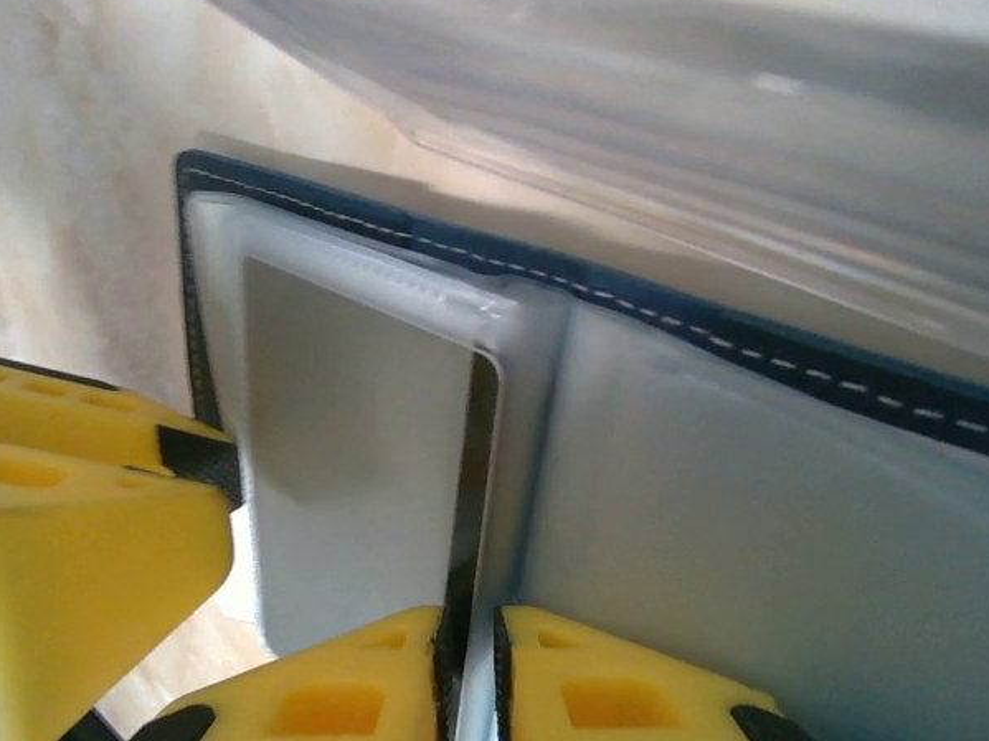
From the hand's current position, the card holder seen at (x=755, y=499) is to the right.
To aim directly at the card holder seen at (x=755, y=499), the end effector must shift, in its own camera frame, up.
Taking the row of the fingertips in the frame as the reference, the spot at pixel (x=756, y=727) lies below it.
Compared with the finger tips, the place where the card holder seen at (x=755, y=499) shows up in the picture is higher.
